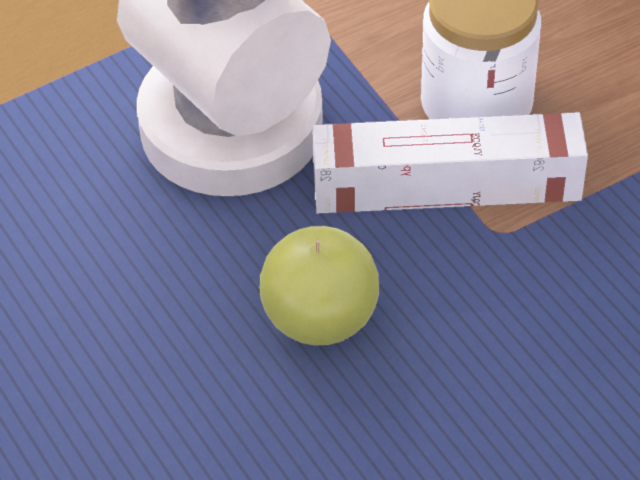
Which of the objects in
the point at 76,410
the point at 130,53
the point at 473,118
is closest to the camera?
the point at 76,410

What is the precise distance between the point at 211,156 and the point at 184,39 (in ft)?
0.311

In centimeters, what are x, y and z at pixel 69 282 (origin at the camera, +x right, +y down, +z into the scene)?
(-16.7, 2.8, 122.5)

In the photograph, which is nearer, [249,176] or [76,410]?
[76,410]

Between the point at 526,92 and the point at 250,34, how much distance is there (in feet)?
0.718

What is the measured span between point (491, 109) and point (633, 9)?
17.9cm

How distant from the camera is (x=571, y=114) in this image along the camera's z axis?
4.081 feet

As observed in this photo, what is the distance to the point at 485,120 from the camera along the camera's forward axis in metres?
1.242

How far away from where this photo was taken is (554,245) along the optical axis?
4.054 ft

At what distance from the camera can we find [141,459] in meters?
1.137

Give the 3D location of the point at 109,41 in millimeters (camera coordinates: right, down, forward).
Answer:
(-215, -203, 1882)

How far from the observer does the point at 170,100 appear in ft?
4.194

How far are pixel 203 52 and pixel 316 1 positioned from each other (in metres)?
0.230

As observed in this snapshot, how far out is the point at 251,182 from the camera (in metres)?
1.256

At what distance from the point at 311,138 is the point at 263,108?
0.200 feet

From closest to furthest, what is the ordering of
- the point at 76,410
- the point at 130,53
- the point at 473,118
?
the point at 76,410
the point at 473,118
the point at 130,53

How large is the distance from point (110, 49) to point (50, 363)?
2.493 feet

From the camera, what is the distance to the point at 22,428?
45.40 inches

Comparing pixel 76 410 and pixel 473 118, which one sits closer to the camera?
pixel 76 410

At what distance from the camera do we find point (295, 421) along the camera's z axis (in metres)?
1.152

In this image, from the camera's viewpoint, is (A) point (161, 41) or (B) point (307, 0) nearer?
(A) point (161, 41)

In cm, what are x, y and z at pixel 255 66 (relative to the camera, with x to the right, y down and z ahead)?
(-4.2, -11.2, 118.5)

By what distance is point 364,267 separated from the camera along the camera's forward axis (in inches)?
45.37
